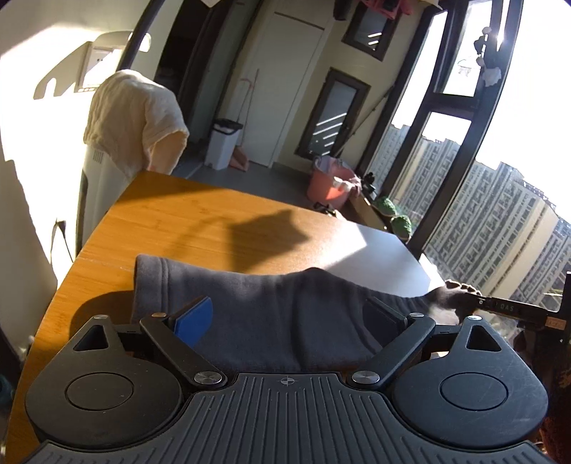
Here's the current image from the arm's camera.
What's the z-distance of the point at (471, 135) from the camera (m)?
1.20 meters
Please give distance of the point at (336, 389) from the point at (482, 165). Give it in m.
1.63 meters
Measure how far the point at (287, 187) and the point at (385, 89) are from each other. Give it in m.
1.48 meters
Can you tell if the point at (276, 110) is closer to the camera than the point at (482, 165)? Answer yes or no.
no
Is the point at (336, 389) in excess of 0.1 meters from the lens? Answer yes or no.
no
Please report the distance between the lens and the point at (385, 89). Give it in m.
2.34 meters
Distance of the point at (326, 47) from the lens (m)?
2.14 meters
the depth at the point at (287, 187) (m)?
2.40 meters
